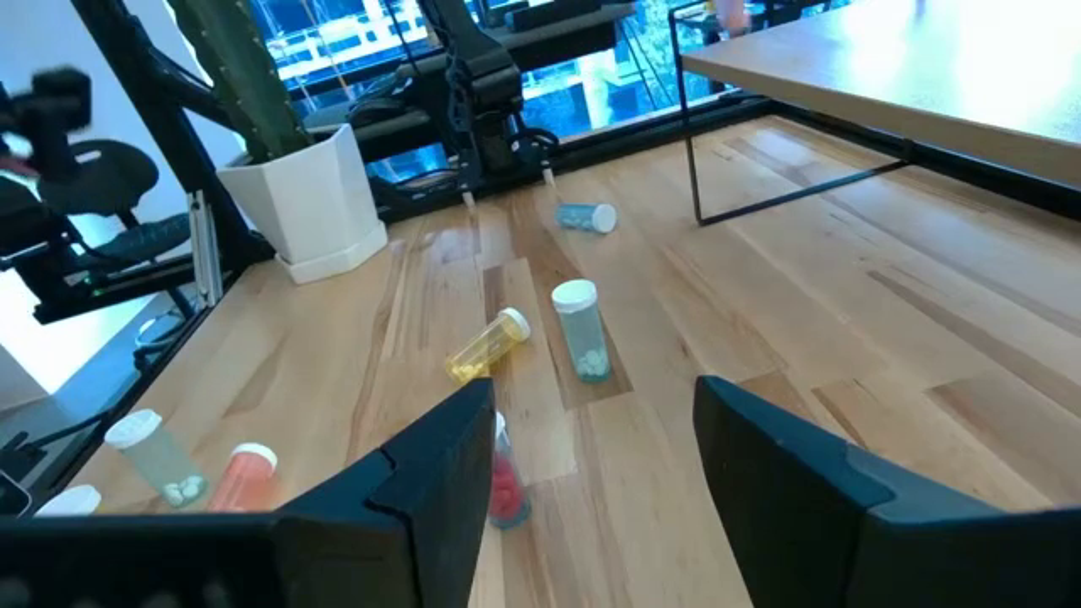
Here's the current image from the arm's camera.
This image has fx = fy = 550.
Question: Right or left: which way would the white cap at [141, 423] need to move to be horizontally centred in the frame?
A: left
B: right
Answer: B

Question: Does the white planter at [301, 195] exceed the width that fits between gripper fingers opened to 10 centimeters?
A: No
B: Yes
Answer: B

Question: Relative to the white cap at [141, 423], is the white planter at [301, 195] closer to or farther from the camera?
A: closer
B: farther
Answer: B

